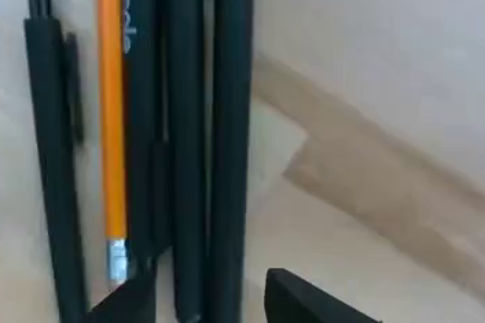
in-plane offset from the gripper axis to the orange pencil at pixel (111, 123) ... left 3.0 cm, then up 3.6 cm
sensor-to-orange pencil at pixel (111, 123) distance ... 12.9 cm
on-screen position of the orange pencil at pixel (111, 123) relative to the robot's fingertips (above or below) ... above
